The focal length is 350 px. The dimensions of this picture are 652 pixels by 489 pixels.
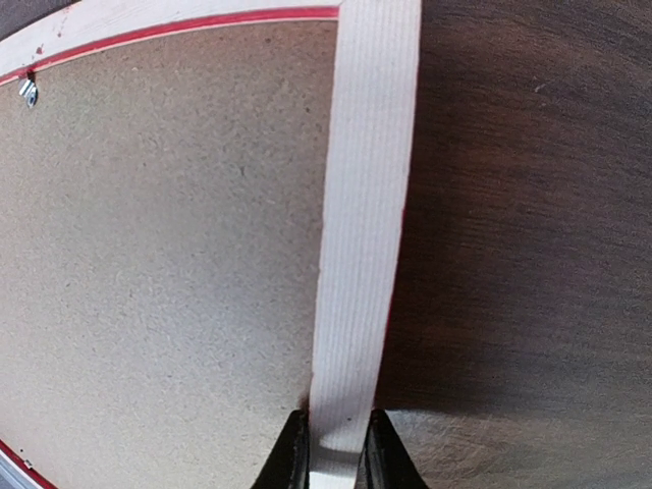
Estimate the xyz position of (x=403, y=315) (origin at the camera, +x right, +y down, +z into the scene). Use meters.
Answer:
(0.019, 0.019, 0.090)

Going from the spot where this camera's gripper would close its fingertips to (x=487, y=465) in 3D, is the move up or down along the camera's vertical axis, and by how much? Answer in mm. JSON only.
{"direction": "down", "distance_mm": 26}

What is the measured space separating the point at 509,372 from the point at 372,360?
4.6 cm

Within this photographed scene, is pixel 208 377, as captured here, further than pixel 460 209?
Yes

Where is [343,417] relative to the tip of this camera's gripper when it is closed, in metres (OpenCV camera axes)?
(0.002, -0.010, -0.012)

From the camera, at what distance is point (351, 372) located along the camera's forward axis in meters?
0.077

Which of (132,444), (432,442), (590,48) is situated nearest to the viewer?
(590,48)

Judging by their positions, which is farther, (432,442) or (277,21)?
(432,442)

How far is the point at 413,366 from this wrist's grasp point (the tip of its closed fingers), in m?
0.029

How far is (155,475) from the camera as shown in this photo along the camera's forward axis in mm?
128

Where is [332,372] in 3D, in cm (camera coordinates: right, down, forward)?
(0.0, 3.1, 7.8)

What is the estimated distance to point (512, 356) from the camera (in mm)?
86

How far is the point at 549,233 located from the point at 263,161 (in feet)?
0.246

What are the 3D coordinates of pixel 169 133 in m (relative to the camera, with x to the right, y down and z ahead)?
(-0.044, -0.030, 0.085)

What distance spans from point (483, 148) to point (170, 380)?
4.77 inches

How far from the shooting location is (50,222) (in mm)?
103

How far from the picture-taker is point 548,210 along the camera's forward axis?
0.075 meters

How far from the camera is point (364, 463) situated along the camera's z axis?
85 millimetres

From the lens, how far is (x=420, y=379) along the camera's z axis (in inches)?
3.68

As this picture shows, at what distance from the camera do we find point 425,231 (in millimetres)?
83

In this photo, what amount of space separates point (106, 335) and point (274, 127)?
0.325 ft

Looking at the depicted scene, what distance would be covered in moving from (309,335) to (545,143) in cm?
8.0

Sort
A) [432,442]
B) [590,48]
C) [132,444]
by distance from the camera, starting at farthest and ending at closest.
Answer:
[132,444], [432,442], [590,48]

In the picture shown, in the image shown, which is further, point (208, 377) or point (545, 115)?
point (208, 377)

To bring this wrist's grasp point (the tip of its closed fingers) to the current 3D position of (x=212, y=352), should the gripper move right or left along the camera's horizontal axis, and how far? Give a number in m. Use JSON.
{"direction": "left", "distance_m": 0.038}

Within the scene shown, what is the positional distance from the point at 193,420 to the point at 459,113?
13.1 centimetres

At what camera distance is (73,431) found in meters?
0.137
